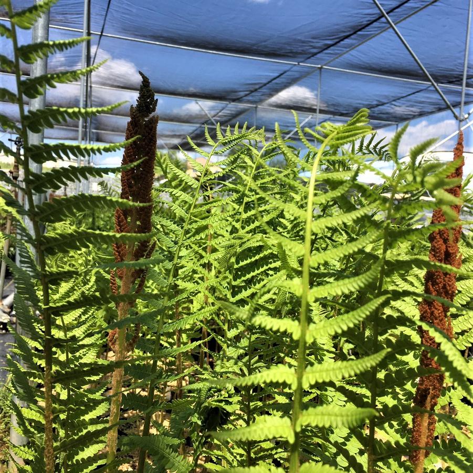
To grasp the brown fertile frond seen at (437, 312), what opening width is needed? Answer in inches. 1.3
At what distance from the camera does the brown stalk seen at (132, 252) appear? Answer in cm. 85.1
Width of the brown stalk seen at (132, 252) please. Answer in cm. 5.2
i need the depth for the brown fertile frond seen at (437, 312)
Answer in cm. 80.0
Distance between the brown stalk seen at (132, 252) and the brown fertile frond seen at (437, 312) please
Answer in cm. 37.9
